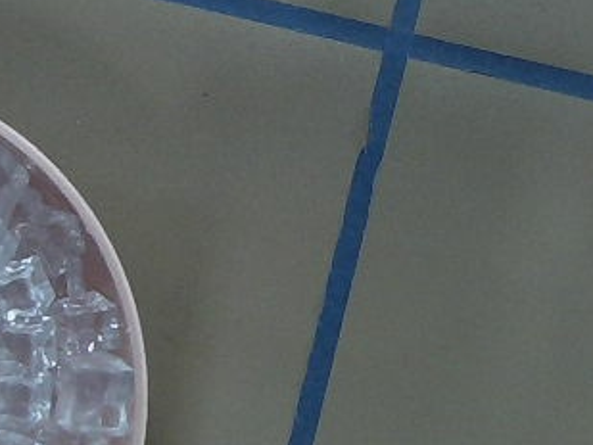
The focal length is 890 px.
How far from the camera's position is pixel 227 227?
364 millimetres

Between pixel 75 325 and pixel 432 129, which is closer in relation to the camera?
pixel 75 325

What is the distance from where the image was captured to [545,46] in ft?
1.20

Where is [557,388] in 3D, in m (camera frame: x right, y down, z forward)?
(0.106, 0.068, 0.365)

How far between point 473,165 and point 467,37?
0.05 meters

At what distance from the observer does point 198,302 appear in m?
0.36

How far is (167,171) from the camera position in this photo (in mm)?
364

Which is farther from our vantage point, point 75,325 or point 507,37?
point 507,37

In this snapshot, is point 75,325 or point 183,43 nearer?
point 75,325

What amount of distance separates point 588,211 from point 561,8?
8.4 cm

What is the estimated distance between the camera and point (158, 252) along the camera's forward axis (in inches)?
14.33

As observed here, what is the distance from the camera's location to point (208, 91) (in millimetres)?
364

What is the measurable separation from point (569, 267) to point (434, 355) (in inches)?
2.58

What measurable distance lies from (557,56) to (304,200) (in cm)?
11.9

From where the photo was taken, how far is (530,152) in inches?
14.36

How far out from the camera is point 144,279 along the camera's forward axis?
364mm

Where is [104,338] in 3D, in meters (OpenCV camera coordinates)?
(-0.068, 0.041, 0.313)

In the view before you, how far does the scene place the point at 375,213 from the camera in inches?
14.35

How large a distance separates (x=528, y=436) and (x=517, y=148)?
0.386 feet

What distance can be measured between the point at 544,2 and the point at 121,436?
0.24 m

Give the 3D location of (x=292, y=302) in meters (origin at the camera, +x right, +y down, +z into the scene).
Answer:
(-0.002, 0.033, 0.364)
